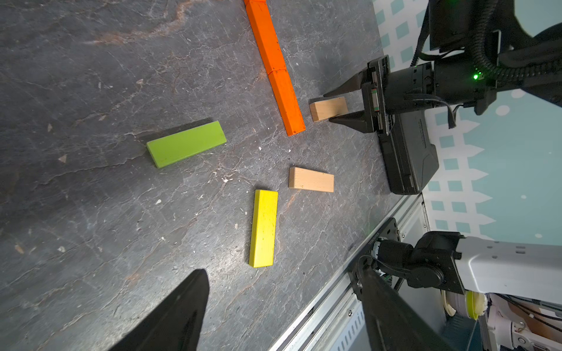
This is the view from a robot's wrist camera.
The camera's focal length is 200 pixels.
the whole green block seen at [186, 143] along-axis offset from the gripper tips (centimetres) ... 13.1
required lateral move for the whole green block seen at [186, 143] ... left
